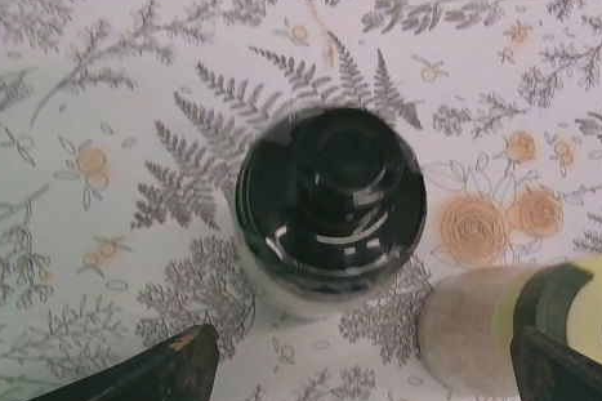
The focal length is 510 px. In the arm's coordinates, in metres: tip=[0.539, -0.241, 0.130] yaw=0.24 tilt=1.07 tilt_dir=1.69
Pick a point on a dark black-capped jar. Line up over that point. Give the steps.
Dark black-capped jar: pixel (331, 208)
Where the gripper would land: (319, 351)
Error right in the picture ≈ -0.014 m (measured parallel to the ground, though from here the point appears right of the landing spot)
Error up in the picture ≈ 0.030 m
Picture right, in the arm's axes = (cos(yaw), sin(yaw)) = (cos(0.24), sin(0.24)) = (0.971, 0.238)
Picture up, in the arm's axes = (-sin(yaw), cos(yaw)) = (-0.238, 0.971)
Move = error right × picture right + error up × picture up = -0.014 × (0.971, 0.238) + 0.030 × (-0.238, 0.971) = (-0.021, 0.026) m
New position = tip + move = (0.539, -0.241) + (-0.021, 0.026) = (0.518, -0.215) m
Distance to move = √((-0.021)² + 0.026²) = 0.033 m
Lined up before the move (within 0.02 m)? 0.033 ≥ 0.02, so no
